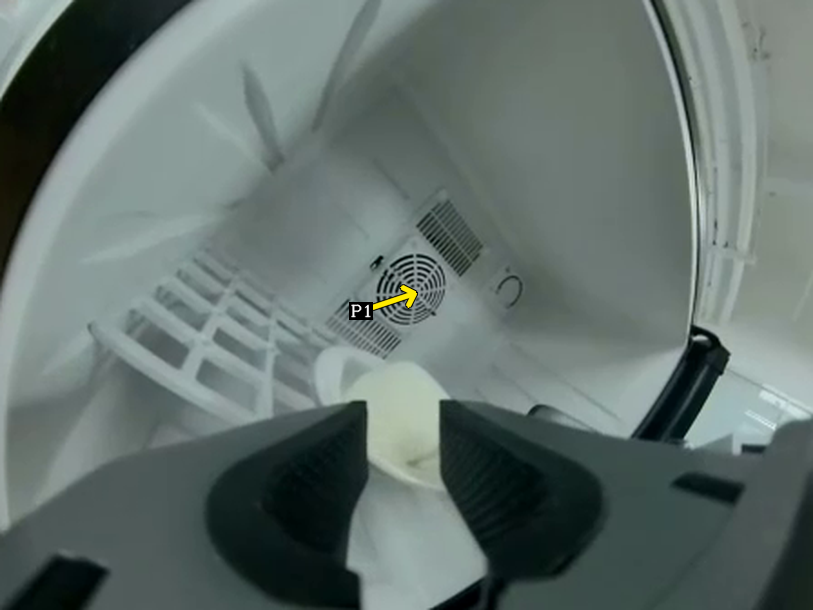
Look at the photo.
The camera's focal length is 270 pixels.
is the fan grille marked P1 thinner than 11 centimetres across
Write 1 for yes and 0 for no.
1
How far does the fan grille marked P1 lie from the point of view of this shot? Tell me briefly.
28.9 centimetres or so.
